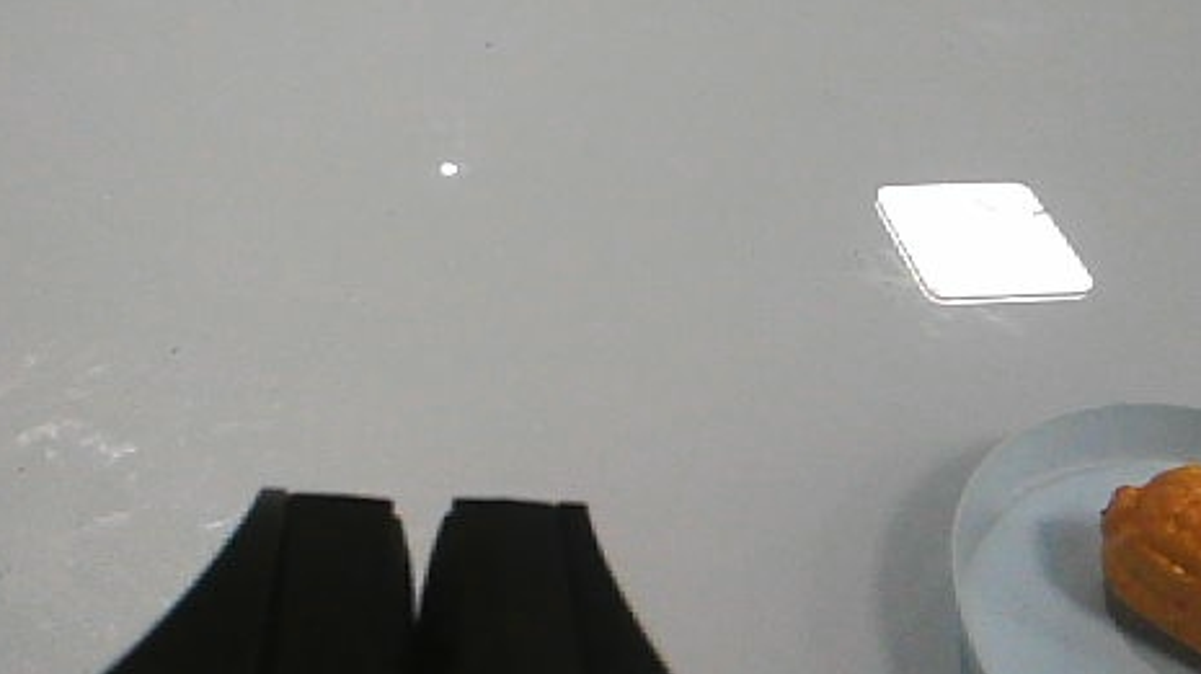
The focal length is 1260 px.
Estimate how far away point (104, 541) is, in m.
0.400
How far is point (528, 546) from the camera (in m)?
0.105
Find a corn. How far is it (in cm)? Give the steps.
Location: (1173, 530)
Edge pixels: (1175, 468), (1175, 639)
Span in the image = 639 - 468 = 171 px
True span ≈ 4.9 cm
Distance from the camera = focal length * true span / span in the image = 1260 * 4.9 / 171 = 36.1 cm
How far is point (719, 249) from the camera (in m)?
0.518
